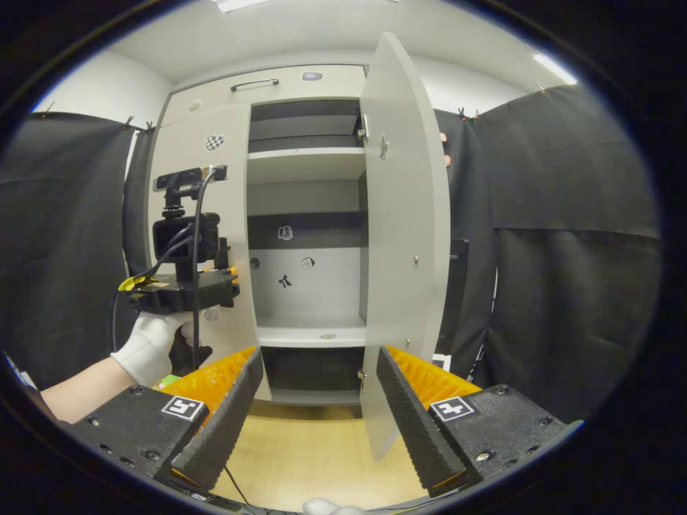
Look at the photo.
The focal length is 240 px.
Input: farther from camera: the spot at pixel (453,385) or the spot at pixel (279,340)? Tell me briefly.
Output: The spot at pixel (279,340), I'd say.
Input: Can you tell if the spot at pixel (200,154) is closer to the camera than the spot at pixel (323,383)? Answer yes or no.
Output: yes
Input: How far do you reckon the spot at pixel (348,234) is from the spot at pixel (365,163)? [centimeters] Roughly is fine. Answer in a sentence.
Output: It's about 31 centimeters.
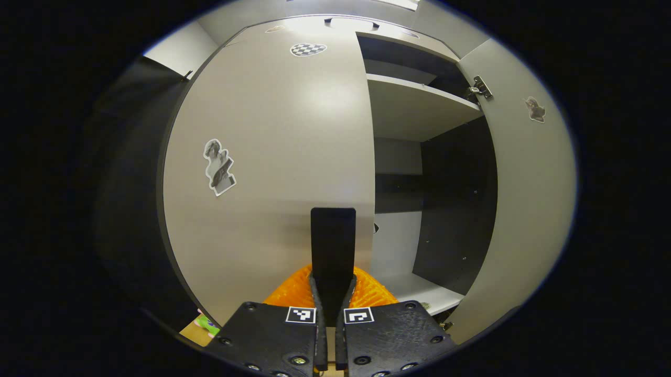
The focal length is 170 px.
Input: farther from camera: the spot at pixel (441,196) or the spot at pixel (304,286)? Tell me briefly.
Output: The spot at pixel (441,196), I'd say.
Input: Can you tell if the spot at pixel (214,198) is closer to the camera than the shelves at (414,104)? Answer yes or no.
Output: yes
Input: How far do you reckon the black vertical handle at (333,241) is from the shelves at (414,104)? [centimeters] Roughly is fine. Answer in a sentence.
Output: It's about 27 centimeters.
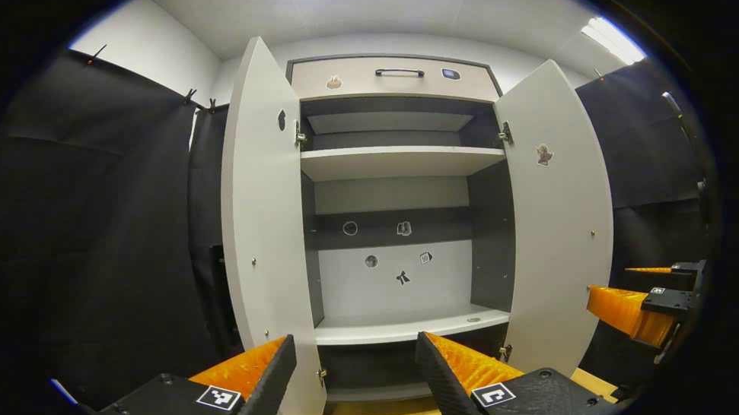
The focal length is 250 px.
Input: farther from camera: the spot at pixel (451,375) or the dark handle at (399,72)? Tell me briefly.
Output: The dark handle at (399,72), I'd say.
Input: Can you tell if the spot at pixel (557,205) is closer to the camera than the spot at pixel (370,396)? Answer yes or no.
Output: yes
Input: How far do you reckon the dark handle at (399,72) is from the shoe cabinet at (399,161)? [centimeters] Roughly is fine. Answer in a sentence.
Output: It's about 25 centimeters.
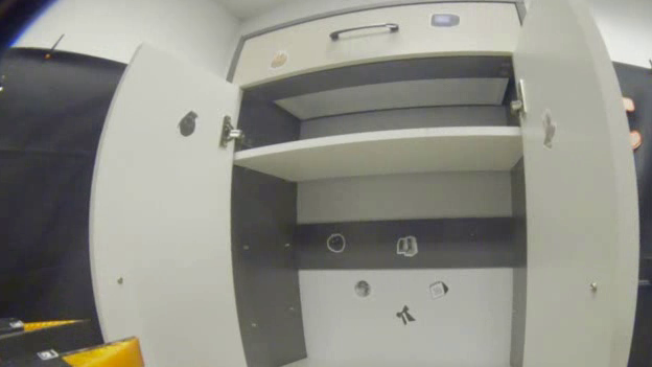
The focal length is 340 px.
Input: farther from camera: the shelves at (385,153) or the spot at pixel (345,353)? Tell me briefly.
Output: The spot at pixel (345,353), I'd say.
Input: Can you tell if the spot at pixel (560,85) is closer to the camera than the spot at pixel (237,190)? Answer yes or no.
Output: yes
Input: How far do you reckon the spot at pixel (456,329) is from the shelves at (385,153)? [centimeters] Roughly is fine. Answer in a sentence.
Output: It's about 49 centimeters.
